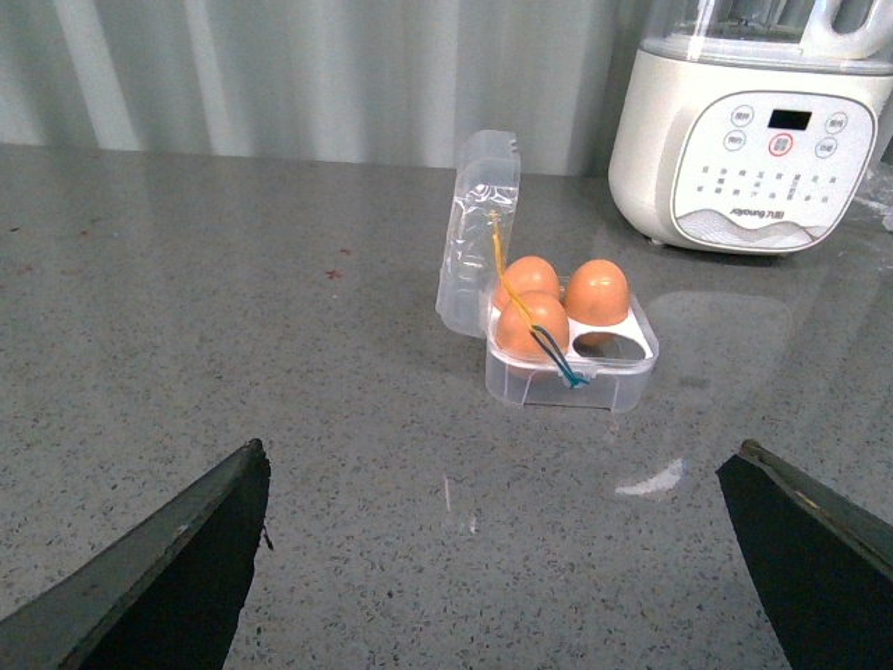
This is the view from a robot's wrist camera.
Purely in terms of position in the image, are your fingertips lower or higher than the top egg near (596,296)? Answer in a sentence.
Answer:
In the image, the fingertips appear lower than the top egg near (596,296).
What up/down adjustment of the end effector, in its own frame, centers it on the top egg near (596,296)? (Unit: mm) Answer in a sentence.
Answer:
For the arm to point straight at the top egg near (596,296), its up/down shift in the tool frame is 75 mm down.
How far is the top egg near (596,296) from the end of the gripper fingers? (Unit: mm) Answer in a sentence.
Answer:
The distance from the fingertips to the top egg near (596,296) is 255 mm.
